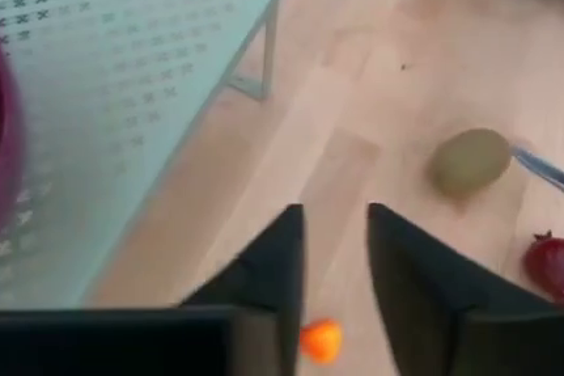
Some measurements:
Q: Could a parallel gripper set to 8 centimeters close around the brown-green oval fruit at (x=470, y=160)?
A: Yep
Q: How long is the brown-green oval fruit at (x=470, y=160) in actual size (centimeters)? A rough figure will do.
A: 7 centimeters
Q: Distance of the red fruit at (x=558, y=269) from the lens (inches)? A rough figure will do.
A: 13 inches
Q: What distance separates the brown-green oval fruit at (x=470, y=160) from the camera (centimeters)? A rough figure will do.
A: 36 centimeters
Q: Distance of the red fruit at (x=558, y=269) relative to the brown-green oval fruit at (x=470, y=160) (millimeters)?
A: 110 millimeters
